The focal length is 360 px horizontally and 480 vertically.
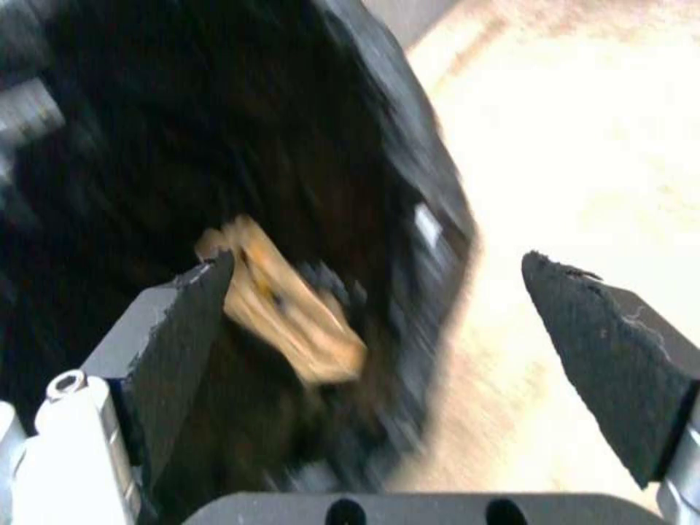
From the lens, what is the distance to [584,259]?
1.548ft

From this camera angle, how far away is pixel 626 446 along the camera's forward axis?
8.3 cm

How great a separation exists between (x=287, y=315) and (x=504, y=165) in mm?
424

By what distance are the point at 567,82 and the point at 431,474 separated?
600 mm

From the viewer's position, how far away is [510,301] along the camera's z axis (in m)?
0.469

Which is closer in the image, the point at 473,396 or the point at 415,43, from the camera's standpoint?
the point at 473,396

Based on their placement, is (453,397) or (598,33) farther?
(598,33)

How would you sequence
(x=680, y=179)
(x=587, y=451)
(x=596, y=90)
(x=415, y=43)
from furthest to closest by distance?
(x=415, y=43), (x=596, y=90), (x=680, y=179), (x=587, y=451)

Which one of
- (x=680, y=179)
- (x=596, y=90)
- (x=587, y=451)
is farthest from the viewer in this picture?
(x=596, y=90)

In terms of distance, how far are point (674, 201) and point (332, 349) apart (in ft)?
1.625

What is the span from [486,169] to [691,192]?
268 millimetres

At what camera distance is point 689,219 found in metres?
0.466

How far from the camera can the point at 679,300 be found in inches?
16.45

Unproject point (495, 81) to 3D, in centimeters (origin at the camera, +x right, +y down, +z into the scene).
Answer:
(29.3, -27.9, 71.5)

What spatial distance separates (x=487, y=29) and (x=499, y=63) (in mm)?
121

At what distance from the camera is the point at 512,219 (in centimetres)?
53.6

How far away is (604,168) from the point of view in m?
0.541

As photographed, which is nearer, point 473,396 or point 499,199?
point 473,396

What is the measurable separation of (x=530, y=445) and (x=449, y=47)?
2.254 feet

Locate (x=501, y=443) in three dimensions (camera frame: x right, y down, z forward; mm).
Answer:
(166, 148, 389)

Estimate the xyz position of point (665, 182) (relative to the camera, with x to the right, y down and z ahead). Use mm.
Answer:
(449, -88, 502)

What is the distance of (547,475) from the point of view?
36.5 centimetres

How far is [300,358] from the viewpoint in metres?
0.379
